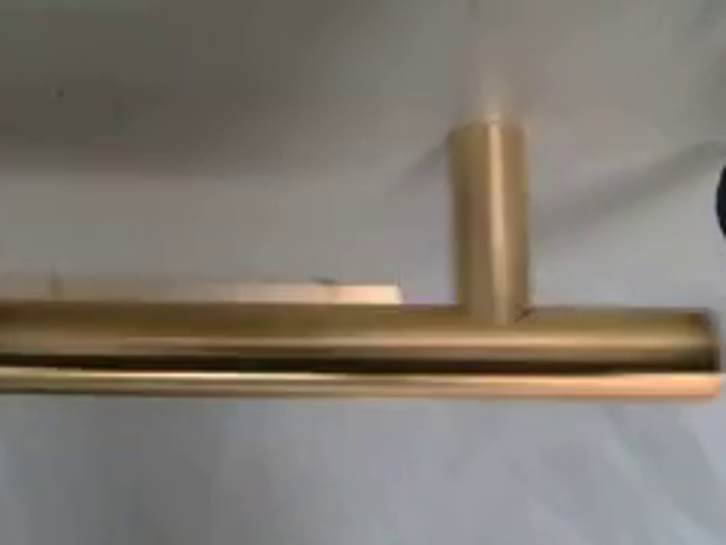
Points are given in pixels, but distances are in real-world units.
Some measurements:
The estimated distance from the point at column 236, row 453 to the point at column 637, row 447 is 20.6 cm.
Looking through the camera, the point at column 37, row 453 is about 49.5 cm away.
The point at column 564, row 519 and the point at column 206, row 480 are 18.2 cm apart.
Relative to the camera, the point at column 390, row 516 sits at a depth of 51.0 cm.
